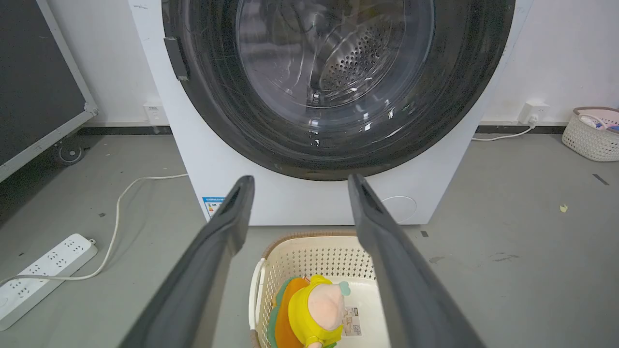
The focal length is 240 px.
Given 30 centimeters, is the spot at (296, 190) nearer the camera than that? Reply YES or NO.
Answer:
NO
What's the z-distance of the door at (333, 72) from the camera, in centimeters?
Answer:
About 43.2 centimeters.
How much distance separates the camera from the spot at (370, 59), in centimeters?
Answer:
The depth is 41.8 centimeters.
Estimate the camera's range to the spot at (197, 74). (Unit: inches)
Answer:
14.4 inches from the camera.
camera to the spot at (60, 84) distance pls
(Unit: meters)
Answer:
Estimated at 0.812 meters.
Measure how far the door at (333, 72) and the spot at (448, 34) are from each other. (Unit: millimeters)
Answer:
Roughly 186 millimeters in a straight line.
